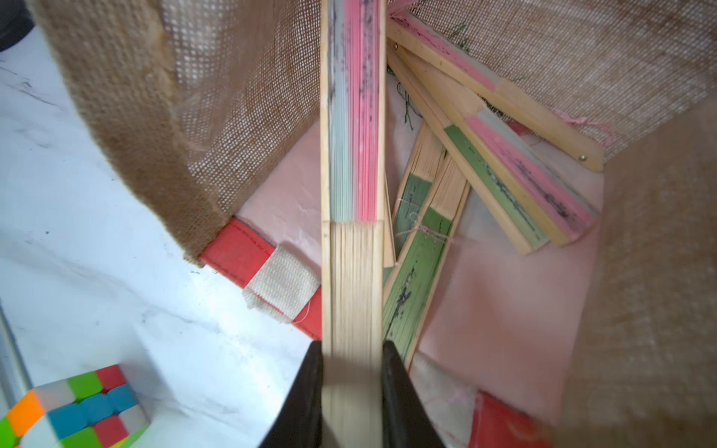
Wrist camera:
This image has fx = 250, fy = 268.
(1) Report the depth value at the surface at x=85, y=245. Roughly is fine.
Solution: 24 centimetres
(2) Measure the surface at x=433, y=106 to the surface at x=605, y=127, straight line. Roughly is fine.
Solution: 14 centimetres
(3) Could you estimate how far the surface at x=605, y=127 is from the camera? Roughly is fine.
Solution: 20 centimetres
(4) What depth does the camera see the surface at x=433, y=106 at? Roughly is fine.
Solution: 21 centimetres
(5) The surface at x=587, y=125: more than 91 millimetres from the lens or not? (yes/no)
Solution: yes
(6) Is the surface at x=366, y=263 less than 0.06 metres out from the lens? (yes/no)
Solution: no
